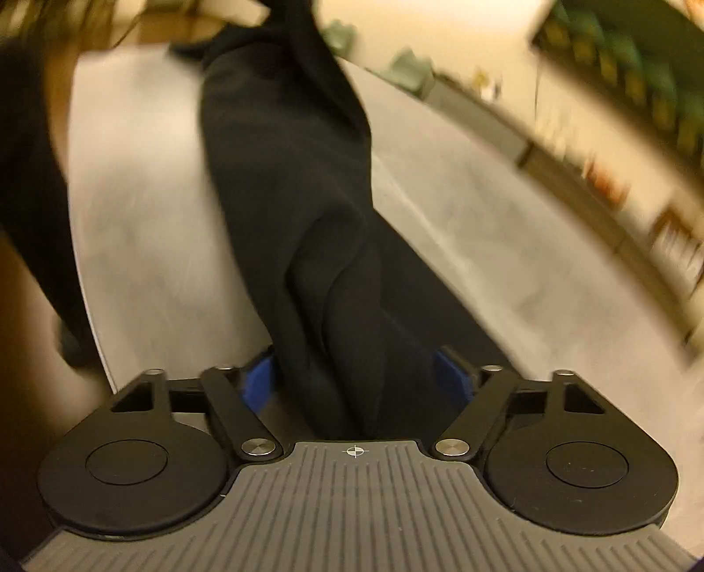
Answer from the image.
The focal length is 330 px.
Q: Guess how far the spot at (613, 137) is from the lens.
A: 1.20 m
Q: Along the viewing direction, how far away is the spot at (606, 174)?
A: 1.20 m
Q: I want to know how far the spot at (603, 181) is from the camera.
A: 1.17 m
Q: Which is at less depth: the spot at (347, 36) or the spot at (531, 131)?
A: the spot at (531, 131)
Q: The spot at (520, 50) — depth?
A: 1.35 m
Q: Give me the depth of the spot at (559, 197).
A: 1.25 m
